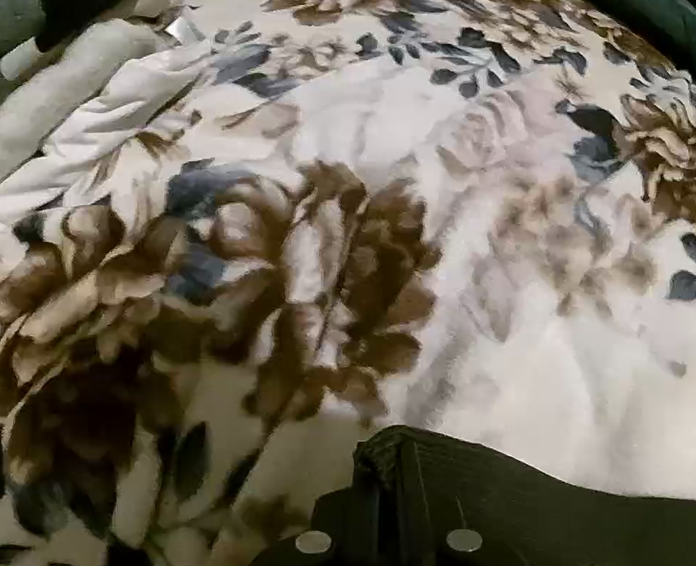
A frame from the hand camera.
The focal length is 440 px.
Operator: What's the distance from my viewpoint to pixel (326, 110) (metres)? No need to be exact. Just the number.
Robot: 0.26
Operator: Which is nearer to us in this shot, pixel (60, 258) or pixel (453, 33)?
Robot: pixel (60, 258)
Operator: i need the depth for pixel (298, 13)
Use metres. No need to be exact. Just the number.
Robot: 0.33
